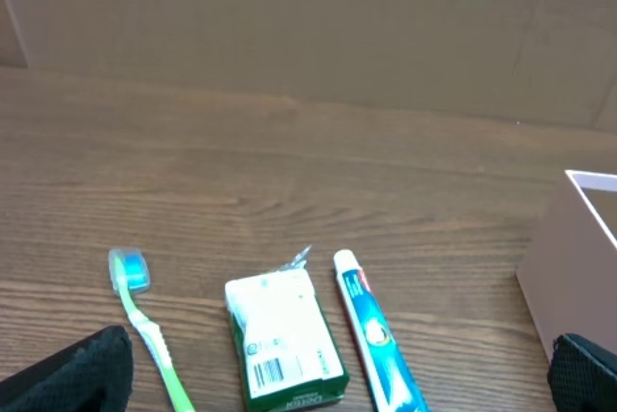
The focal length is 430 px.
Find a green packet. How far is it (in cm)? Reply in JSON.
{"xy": [295, 375], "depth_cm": 22.9}
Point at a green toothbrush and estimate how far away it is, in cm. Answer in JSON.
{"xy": [128, 267], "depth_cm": 30.0}
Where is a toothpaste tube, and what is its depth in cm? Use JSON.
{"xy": [391, 373], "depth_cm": 25.2}
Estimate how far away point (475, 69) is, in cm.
57.1
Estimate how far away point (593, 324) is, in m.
0.240
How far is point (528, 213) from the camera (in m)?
0.430
